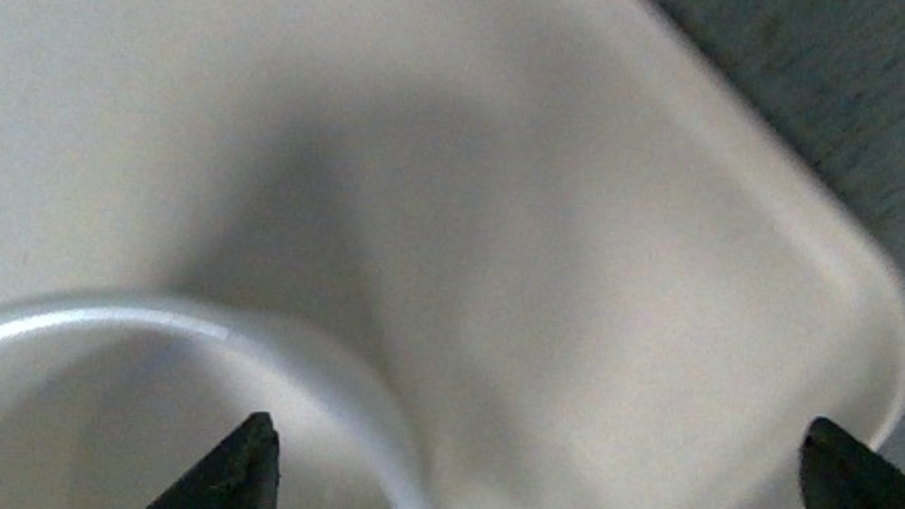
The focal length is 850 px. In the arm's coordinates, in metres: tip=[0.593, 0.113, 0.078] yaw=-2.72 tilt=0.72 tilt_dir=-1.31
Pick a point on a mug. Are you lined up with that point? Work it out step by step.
Mug: pixel (146, 391)
Spot straight below the gripper: (445, 425)
Error right in the image ≈ -0.068 m
Error up in the image ≈ 0.007 m
Image right, in the arm's axes = (cos(yaw), sin(yaw)) = (cos(-2.72), sin(-2.72)) = (-0.912, -0.409)
Image up, in the arm's axes = (-sin(yaw), cos(yaw)) = (0.409, -0.912)
Move = error right × image right + error up × image up = -0.068 × (-0.912, -0.409) + 0.007 × (0.409, -0.912) = (0.065, 0.021) m
Target = tip + move = (0.593, 0.113) + (0.065, 0.021) = (0.658, 0.134) m
Length of the move = √(0.065² + 0.021²) = 0.068 m
Lined up (within 0.02 m)? 0.068 ≥ 0.02, so no
